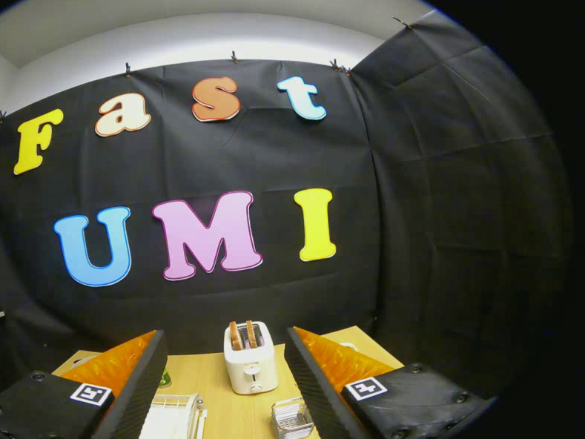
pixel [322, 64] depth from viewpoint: 1080 millimetres
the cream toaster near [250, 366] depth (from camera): 448 millimetres
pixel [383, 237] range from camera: 1073 millimetres
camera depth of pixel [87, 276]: 597 millimetres
